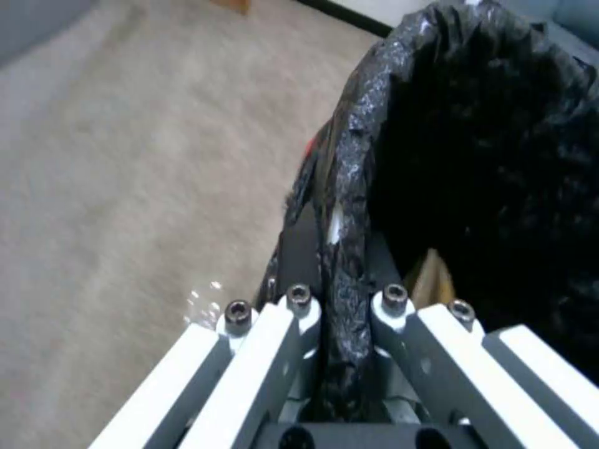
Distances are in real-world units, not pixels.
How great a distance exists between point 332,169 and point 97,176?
52.5 centimetres

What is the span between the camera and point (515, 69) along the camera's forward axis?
0.523 ft

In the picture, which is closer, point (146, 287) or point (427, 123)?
point (427, 123)

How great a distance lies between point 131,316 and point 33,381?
0.105 metres

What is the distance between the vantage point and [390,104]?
0.129 metres

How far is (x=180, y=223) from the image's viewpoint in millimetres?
501

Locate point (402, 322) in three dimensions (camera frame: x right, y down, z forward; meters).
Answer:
(0.030, 0.022, 0.090)

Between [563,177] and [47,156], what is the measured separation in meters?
0.655

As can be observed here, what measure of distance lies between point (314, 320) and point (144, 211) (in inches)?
18.80

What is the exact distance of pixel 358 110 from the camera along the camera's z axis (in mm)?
120

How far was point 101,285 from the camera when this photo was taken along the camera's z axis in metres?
0.406

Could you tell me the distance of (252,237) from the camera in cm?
53.1

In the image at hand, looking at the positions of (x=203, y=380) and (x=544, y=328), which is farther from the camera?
(x=544, y=328)

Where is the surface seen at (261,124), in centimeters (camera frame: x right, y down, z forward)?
(-9.1, -17.9, 73.2)

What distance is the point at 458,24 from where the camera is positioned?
0.491 feet

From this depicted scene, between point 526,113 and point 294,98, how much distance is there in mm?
733

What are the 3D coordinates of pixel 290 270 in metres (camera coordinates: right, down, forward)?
(-0.003, 0.012, 0.104)

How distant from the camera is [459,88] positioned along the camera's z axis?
0.541 feet

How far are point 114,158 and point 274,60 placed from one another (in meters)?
0.567

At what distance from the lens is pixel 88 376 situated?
345mm

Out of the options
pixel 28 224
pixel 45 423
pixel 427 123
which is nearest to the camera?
pixel 427 123

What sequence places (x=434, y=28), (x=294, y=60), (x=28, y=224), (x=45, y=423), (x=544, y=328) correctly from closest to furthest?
(x=434, y=28)
(x=544, y=328)
(x=45, y=423)
(x=28, y=224)
(x=294, y=60)

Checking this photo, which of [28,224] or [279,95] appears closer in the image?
[28,224]
